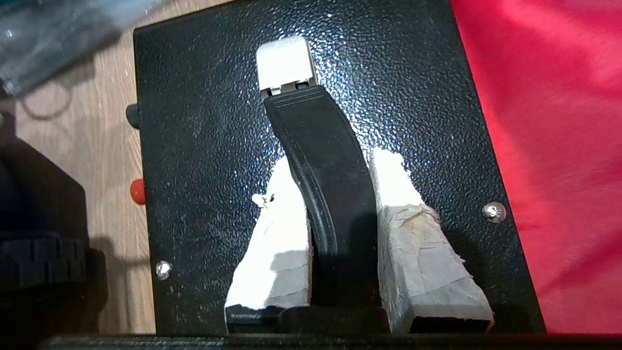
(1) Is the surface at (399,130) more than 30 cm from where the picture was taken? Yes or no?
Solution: no
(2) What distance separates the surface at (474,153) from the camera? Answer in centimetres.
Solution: 12.4
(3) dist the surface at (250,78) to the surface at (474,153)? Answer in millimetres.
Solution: 100
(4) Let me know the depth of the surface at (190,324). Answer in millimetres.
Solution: 124
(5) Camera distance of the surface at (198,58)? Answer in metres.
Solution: 0.145
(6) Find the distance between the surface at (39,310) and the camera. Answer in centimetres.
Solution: 35.2
